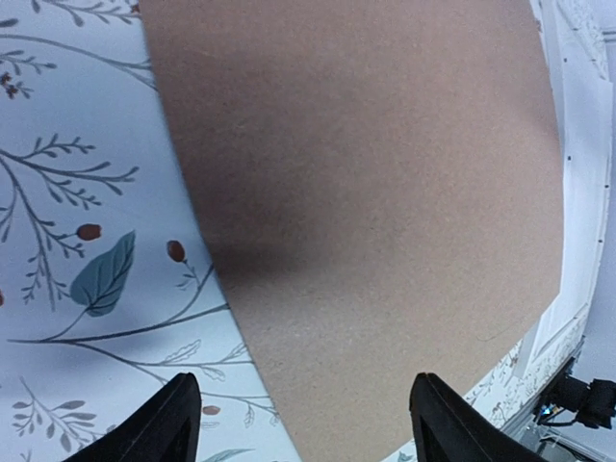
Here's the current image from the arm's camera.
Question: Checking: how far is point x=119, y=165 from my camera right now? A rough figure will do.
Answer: 9cm

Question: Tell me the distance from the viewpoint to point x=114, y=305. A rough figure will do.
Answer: 10cm

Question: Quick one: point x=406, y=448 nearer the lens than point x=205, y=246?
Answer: No

